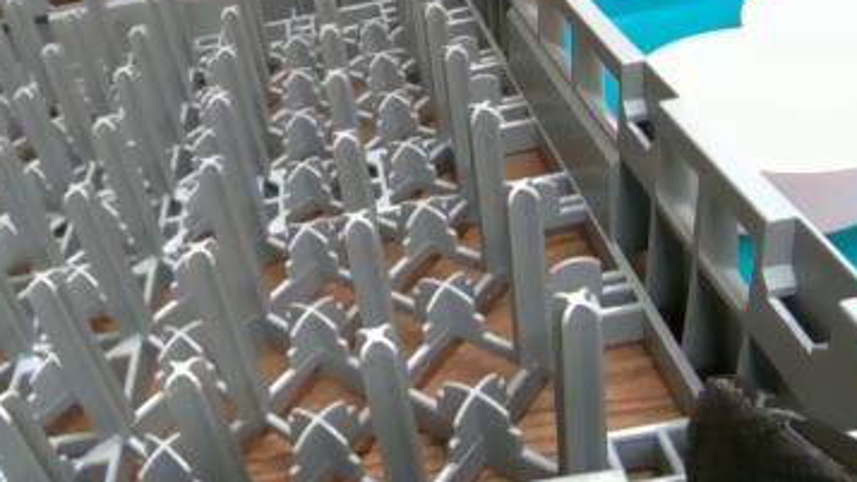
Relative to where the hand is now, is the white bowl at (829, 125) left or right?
right

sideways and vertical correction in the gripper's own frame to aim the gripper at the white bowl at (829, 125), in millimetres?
right by 228 millimeters / down by 77 millimeters

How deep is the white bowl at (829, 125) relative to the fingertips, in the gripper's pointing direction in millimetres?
240 millimeters

